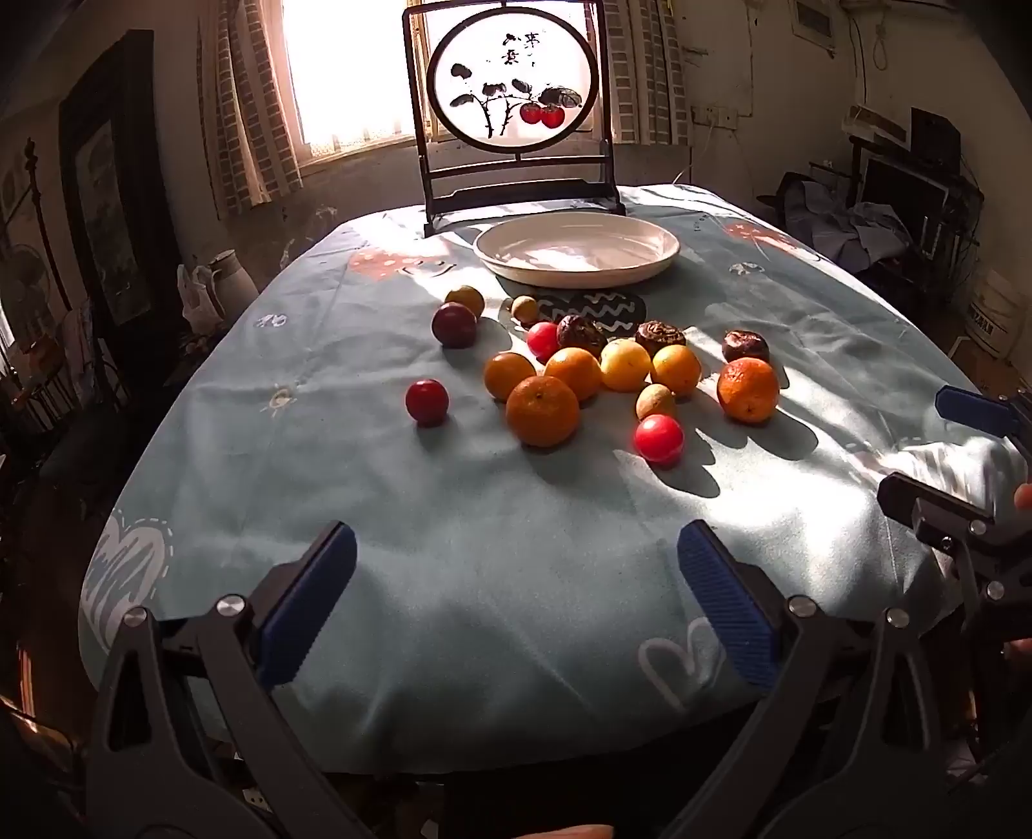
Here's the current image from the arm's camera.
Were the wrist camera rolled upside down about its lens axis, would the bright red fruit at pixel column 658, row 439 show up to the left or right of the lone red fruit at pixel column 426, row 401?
left
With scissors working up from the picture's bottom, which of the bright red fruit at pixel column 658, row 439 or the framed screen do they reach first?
the bright red fruit
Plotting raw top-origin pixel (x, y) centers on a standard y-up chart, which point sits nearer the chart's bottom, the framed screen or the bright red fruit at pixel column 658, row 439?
the framed screen
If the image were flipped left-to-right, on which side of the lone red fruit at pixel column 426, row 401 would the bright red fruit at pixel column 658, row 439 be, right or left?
left
